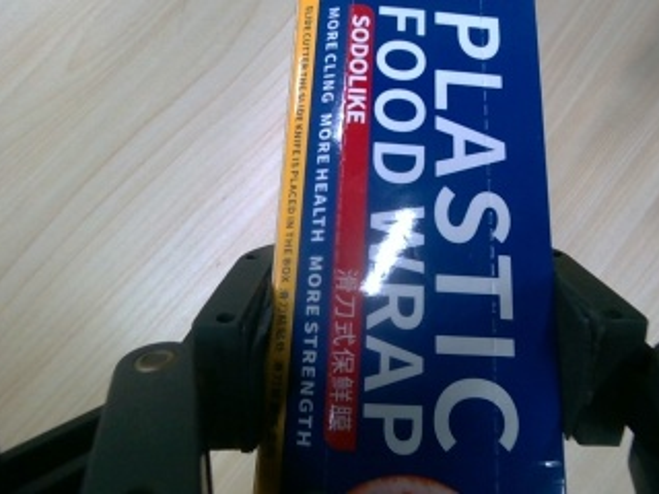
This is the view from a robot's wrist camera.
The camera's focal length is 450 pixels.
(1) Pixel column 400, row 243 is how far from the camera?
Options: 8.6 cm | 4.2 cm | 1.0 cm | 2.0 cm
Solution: 8.6 cm
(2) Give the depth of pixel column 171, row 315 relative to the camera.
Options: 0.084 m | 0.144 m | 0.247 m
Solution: 0.247 m
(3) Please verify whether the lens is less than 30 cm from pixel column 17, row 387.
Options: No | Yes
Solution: Yes
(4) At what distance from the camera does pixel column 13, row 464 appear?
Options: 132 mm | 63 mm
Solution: 63 mm
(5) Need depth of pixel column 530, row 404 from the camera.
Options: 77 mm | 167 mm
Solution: 77 mm
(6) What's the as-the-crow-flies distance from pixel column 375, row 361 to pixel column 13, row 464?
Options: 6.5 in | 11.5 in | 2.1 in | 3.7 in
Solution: 2.1 in
